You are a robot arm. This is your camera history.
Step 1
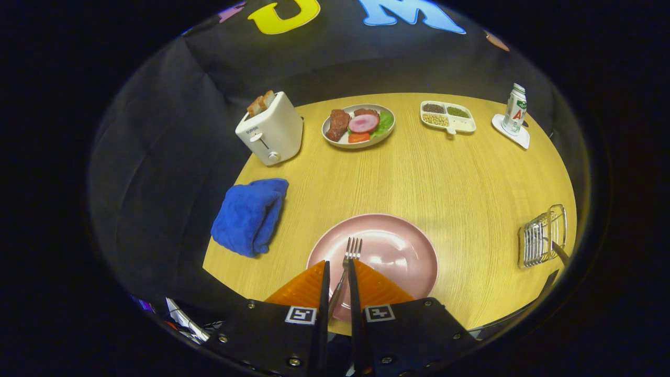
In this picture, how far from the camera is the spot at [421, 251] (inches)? 8.7
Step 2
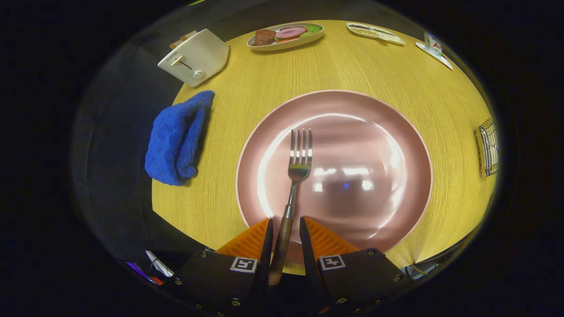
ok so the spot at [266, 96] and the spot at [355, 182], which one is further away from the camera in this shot spot at [266, 96]
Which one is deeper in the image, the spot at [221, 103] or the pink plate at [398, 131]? spot at [221, 103]
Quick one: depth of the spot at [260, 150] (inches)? 6.3
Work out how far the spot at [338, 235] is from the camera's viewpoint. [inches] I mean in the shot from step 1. 10.5
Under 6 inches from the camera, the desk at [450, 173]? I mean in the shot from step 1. no
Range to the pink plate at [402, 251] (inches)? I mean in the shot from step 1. 9.2
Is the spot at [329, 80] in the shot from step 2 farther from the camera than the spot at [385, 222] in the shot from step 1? no
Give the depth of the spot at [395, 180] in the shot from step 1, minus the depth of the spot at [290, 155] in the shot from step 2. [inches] 6.4
